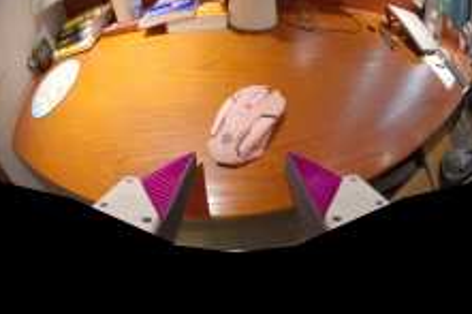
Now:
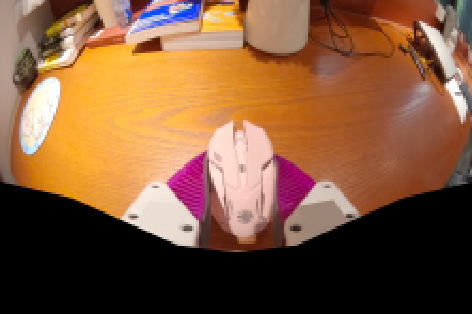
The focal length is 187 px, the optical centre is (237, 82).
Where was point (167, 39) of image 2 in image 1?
[171, 24]
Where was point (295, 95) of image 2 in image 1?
[264, 53]
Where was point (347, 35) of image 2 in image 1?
[311, 17]
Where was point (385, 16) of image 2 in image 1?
[357, 5]
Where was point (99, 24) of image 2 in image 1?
[113, 19]
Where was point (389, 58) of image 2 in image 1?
[355, 34]
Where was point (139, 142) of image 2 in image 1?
[150, 84]
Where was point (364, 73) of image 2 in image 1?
[325, 42]
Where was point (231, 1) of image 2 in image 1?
out of view
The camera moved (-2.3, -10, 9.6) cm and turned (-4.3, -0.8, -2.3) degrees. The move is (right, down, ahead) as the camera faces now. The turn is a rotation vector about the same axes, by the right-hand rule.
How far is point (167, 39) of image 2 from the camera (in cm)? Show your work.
Same point in image 1: (171, 24)
Lens distortion: too large to triangulate
Depth ≈ 30.8 cm
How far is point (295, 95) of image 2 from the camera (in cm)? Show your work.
Same point in image 1: (264, 53)
Lens distortion: small
With the camera's turn undone = (264, 53) rotated by (4.3, 0.8, 2.3) degrees = (269, 40)
Parallax in y = 40 - 95 = -55 px
Pixels from centre = 40 - 82 = -42 px
Depth = (focal length * move down - pixels from centre * move ahead) / parallax = (187 * (-10) - (-42) * 9.6) / (-55) = (-1870 - (-403.2)) / (-55) = -1466.8 / (-55) = 26.7 cm
